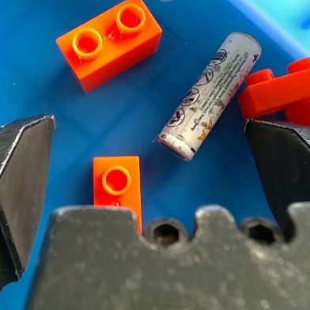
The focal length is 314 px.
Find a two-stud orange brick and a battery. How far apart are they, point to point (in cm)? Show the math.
Two-stud orange brick: pixel (110, 40), depth ~ 9.9 cm
Battery: pixel (210, 95), depth ~ 10.2 cm
Difference across the image ~ 3.7 cm
Depth difference = 10.2 - 9.9 = 0.3 cm
Total distance = sqrt(difference across the image**2 + depth difference**2) = sqrt(3.7**2 + 0.3**2) = 3.7 cm
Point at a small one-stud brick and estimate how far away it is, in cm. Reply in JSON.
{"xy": [116, 181], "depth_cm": 9.9}
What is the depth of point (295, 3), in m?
0.117
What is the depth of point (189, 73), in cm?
11.6
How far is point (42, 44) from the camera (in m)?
0.117
